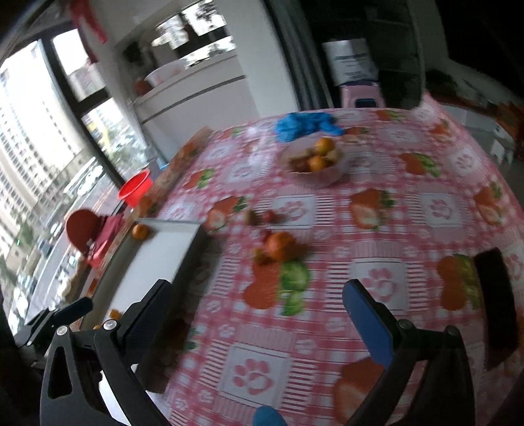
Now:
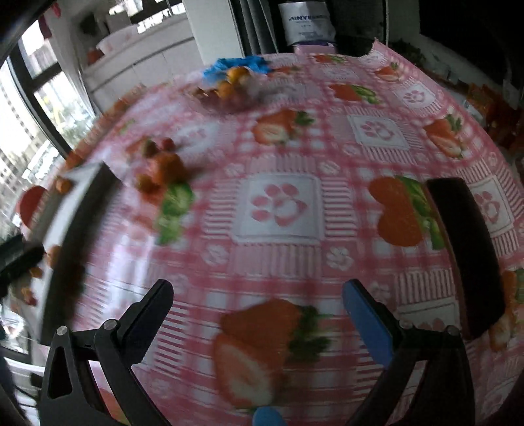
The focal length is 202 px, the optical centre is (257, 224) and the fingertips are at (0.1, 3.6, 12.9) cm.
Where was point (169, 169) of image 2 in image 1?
[288, 249]
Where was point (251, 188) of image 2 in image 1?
[359, 271]
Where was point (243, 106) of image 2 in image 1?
[333, 181]
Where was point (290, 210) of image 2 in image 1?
[387, 290]
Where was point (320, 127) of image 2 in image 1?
[400, 210]
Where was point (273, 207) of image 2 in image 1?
[376, 288]
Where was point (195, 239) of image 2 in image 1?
[318, 312]
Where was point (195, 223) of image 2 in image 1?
[316, 299]
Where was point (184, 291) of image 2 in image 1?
[311, 352]
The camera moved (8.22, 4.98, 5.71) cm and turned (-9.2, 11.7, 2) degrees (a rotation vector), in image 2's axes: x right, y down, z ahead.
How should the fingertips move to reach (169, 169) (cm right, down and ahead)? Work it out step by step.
In image 1: (288, 249)
Lens distortion: too large to triangulate
Estimated depth ≈ 19.4 cm
Right of the camera ≈ -9.3 cm
Down from the camera ≈ -5.8 cm
Offset = (right, down, depth) - fingertips = (-9.3, -5.8, 19.4) - (0.1, 3.6, 12.9) = (-9.4, -9.4, 6.5) cm
Would the fingertips close on that exact spot? no
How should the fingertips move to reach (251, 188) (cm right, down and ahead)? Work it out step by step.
In image 1: (359, 271)
Lens distortion: too large to triangulate
Estimated depth ≈ 18.8 cm
Right of the camera = (x - centre x) × depth / focal length = (251 - 257) × 18.8 / 202 = -0.6 cm
Down from the camera = (y - centre y) × depth / focal length = (188 - 224) × 18.8 / 202 = -3.4 cm
Offset = (right, down, depth) - fingertips = (-0.6, -3.4, 18.8) - (0.1, 3.6, 12.9) = (-0.7, -7.0, 5.9) cm
Would the fingertips close on that exact spot? no
